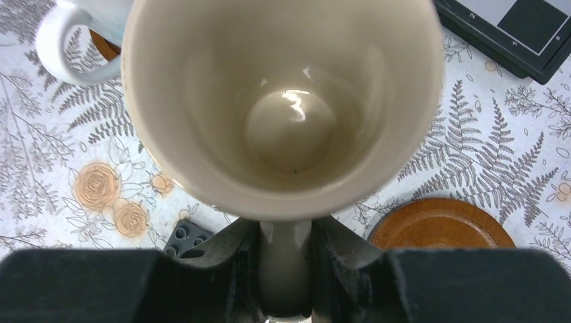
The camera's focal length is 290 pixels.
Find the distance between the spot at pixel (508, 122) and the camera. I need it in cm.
22.0 centimeters
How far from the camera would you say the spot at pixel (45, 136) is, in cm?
24.6 centimeters
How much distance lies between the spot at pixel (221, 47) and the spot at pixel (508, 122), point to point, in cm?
22.2 centimeters
